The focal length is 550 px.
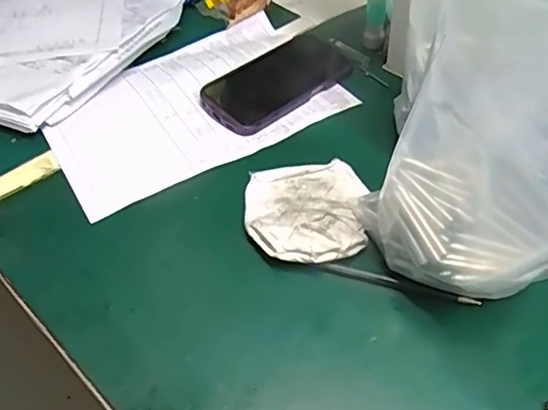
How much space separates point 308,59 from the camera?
0.615 meters

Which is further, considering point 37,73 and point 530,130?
point 37,73

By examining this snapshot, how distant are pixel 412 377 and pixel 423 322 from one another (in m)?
0.044

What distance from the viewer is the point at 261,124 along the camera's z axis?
0.559m

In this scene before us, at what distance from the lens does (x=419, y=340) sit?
38.5 cm

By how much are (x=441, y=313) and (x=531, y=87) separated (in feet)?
0.608

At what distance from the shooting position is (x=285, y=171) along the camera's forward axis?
0.506 meters

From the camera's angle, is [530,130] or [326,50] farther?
[326,50]

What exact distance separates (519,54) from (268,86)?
338 millimetres

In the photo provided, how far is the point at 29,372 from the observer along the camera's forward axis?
1768 millimetres

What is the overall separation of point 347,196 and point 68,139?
284 millimetres

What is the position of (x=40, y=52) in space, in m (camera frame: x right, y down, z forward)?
(-0.274, -0.179, 0.652)

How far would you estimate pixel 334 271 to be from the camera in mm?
428

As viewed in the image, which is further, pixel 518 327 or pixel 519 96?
pixel 518 327

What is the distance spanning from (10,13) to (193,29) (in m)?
0.235

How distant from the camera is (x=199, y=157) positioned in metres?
0.535

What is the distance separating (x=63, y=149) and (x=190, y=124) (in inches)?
4.96

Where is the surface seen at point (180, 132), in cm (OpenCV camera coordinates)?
(-9.4, -7.3, 55.6)

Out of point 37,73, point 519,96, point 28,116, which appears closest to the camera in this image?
point 519,96

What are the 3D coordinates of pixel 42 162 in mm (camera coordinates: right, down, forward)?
(-224, -41, 537)

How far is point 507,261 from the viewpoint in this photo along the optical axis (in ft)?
1.097

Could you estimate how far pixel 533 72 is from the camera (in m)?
0.274

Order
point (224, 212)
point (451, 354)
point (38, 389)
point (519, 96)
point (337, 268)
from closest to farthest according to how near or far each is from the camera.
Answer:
point (519, 96) → point (451, 354) → point (337, 268) → point (224, 212) → point (38, 389)
